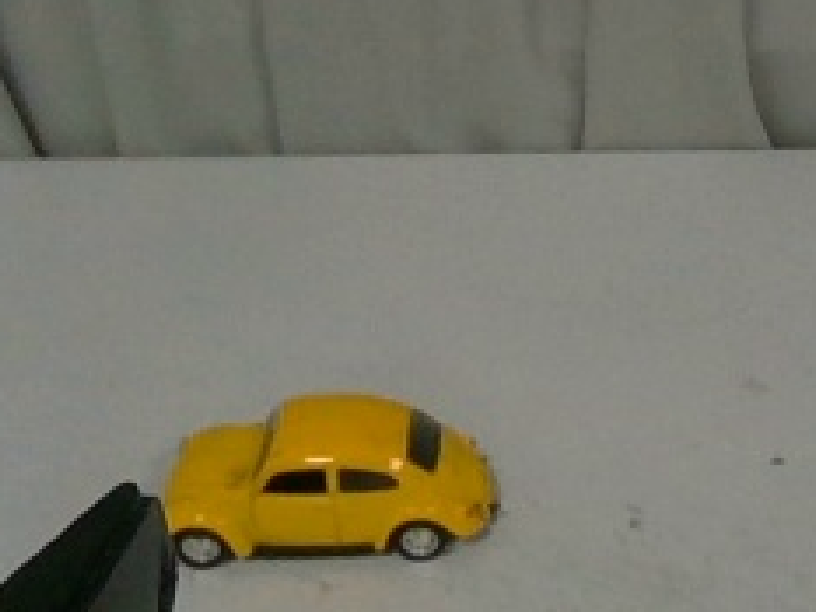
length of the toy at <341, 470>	9.4 centimeters
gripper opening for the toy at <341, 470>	4.4 centimeters
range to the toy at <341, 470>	39.2 centimeters
